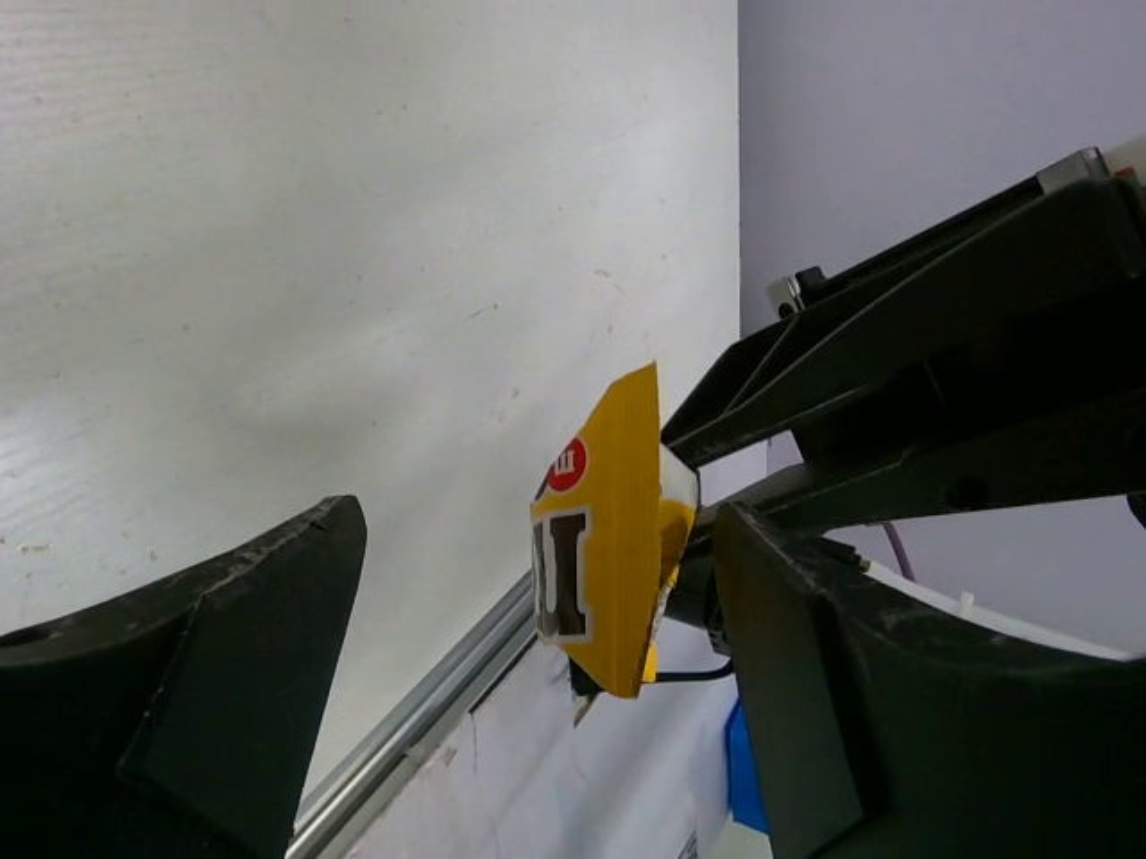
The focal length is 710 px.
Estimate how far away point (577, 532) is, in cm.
15.0
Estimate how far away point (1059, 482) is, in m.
0.145
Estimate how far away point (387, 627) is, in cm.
31.3
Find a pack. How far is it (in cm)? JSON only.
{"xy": [606, 530], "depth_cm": 14.5}
